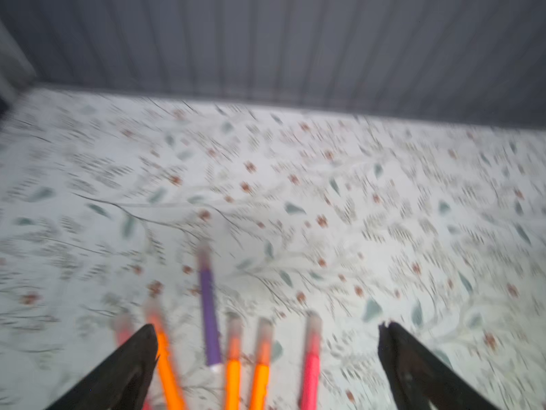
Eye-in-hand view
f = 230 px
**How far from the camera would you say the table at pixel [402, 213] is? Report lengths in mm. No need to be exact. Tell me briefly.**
It's about 367 mm away.

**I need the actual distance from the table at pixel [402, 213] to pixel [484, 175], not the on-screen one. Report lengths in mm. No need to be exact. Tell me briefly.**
212 mm or so.

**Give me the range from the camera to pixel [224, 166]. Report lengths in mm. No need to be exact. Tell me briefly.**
Close to 367 mm.

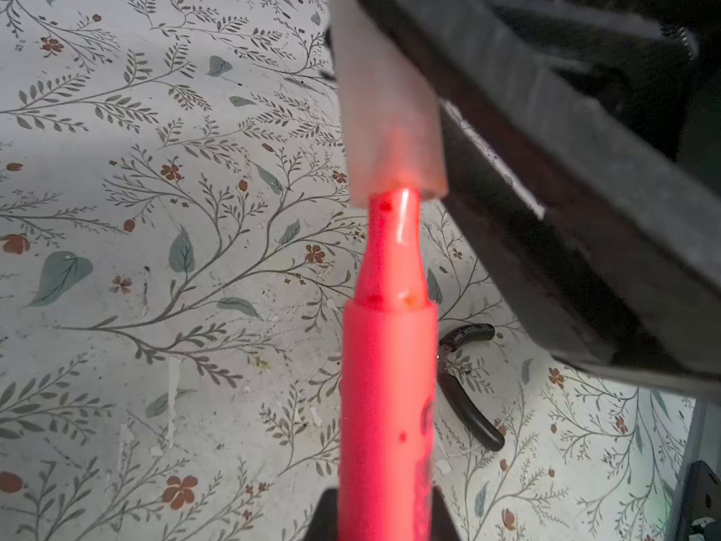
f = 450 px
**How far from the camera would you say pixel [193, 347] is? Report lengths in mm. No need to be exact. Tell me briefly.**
It's about 242 mm away.

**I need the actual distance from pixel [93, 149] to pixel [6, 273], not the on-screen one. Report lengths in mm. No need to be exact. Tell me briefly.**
92 mm or so.

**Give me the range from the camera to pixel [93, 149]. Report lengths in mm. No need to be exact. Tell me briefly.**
Close to 274 mm.

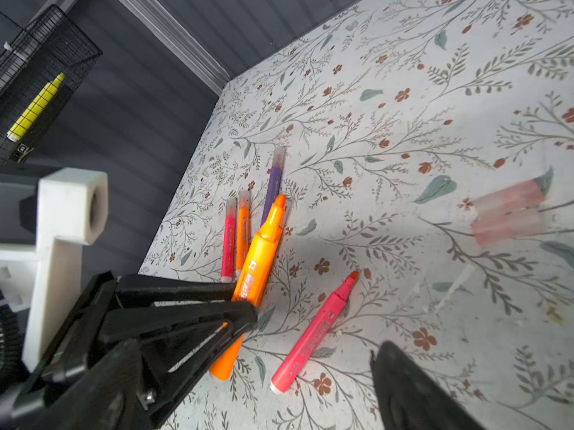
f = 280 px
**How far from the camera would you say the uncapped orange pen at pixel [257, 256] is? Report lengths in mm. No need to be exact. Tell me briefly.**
It's about 165 mm away.

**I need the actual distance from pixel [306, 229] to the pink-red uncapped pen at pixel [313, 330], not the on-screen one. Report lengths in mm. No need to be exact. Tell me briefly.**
108 mm or so.

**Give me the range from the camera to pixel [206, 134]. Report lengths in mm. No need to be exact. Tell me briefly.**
Close to 669 mm.

